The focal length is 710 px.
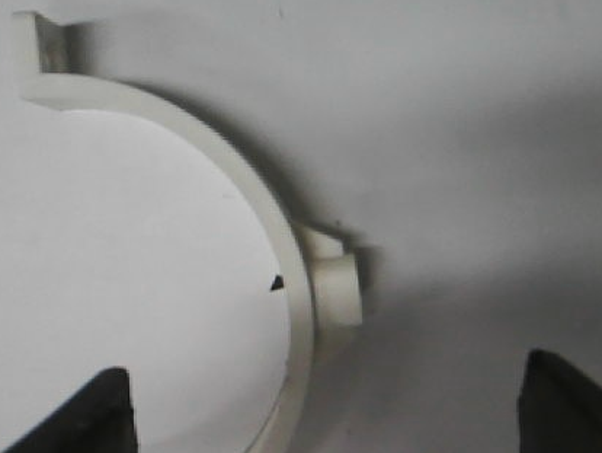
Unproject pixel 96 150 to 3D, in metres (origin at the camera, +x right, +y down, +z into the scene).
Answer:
(-0.054, -0.020, 0.192)

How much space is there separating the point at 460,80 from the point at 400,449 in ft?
0.324

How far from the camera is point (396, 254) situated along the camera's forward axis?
0.616 ft

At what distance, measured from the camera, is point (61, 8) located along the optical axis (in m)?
0.192

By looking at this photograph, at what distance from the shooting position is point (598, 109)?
18.6 cm

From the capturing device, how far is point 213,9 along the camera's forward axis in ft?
0.627

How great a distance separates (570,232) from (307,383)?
81 mm

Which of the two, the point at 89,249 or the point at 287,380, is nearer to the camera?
the point at 287,380

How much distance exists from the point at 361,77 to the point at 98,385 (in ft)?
0.371

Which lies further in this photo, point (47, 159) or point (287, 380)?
point (47, 159)

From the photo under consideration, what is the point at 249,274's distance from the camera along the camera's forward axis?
19.0 cm

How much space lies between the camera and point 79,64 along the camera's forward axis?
19.1 cm

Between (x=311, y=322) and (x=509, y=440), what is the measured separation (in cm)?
6.6

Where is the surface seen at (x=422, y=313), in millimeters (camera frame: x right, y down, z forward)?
(32, 23, 188)

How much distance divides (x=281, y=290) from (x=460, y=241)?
0.162 ft

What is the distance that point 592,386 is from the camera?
0.100m

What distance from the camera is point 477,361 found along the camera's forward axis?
0.187 meters

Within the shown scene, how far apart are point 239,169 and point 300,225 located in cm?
2.1

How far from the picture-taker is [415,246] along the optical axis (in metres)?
0.188

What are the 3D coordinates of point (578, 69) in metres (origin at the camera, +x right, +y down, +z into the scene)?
(0.073, -0.042, 0.186)
